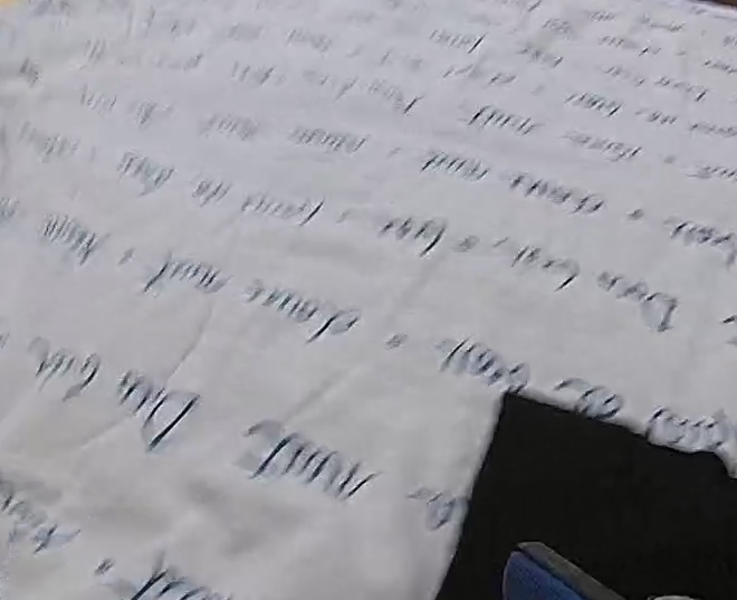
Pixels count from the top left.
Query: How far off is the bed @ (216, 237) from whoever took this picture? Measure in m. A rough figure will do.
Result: I'd say 0.37 metres.
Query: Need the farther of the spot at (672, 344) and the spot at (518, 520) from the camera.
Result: The spot at (672, 344) sits farther back.
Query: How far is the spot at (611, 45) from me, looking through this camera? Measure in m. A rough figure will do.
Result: 0.59 metres from the camera.
